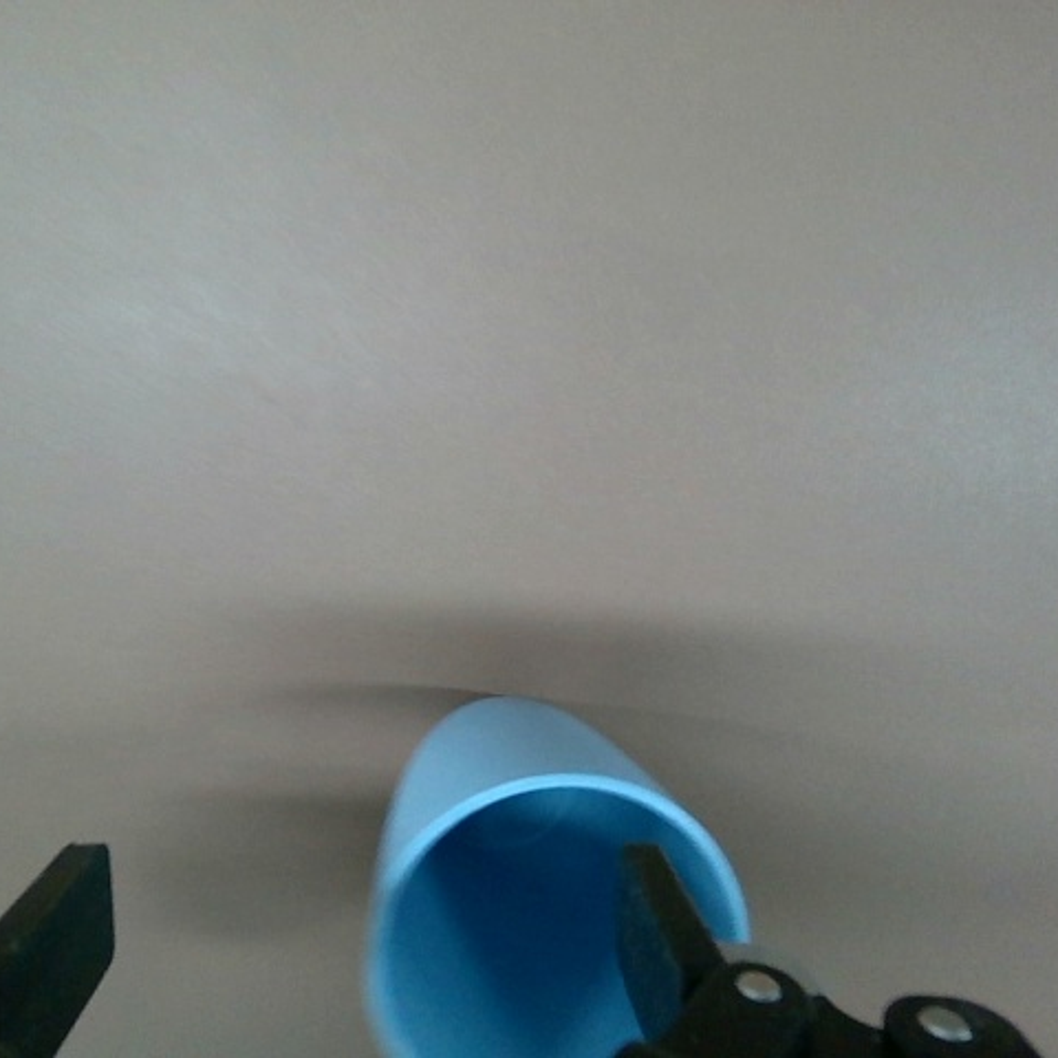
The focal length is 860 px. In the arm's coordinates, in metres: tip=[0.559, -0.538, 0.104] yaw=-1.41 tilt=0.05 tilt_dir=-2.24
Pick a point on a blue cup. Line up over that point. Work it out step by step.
Blue cup: pixel (530, 873)
Spot straight below the gripper: (375, 689)
Gap right in the image ≈ 0.047 m
Gap up in the image ≈ -0.055 m
Image right, in the arm's axes = (cos(yaw), sin(yaw)) = (cos(-1.41), sin(-1.41)) = (0.160, -0.987)
Image up, in the arm's axes = (-sin(yaw), cos(yaw)) = (0.987, 0.160)
Move = gap right * image right + gap up * image up = 0.047 * (0.160, -0.987) + (-0.055) * (0.987, 0.160) = (-0.047, -0.055) m
Target = tip + move = (0.559, -0.538) + (-0.047, -0.055) = (0.512, -0.593) m
Distance to move = sqrt((-0.047)^2 + (-0.055)^2) = 0.072 m
Lined up before the move (within 0.02 m)? 0.072 >= 0.02, so no
